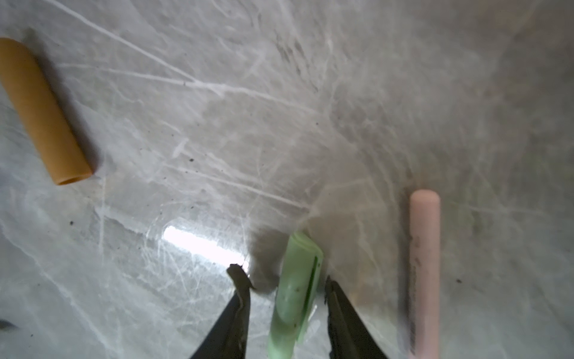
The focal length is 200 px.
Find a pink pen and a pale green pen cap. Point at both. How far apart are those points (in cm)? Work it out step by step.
Pink pen: at (425, 199), depth: about 8.1 cm
Pale green pen cap: at (303, 255), depth: about 8.9 cm
Difference in the image plane: about 5.3 cm
Depth difference = 8.9 - 8.1 = 0.8 cm
Distance = sqrt(difference in the image plane^2 + depth difference^2) = sqrt(5.3^2 + 0.8^2) = 5.4 cm
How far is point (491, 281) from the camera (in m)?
0.091
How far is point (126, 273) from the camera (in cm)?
10.6
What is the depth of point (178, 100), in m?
0.089
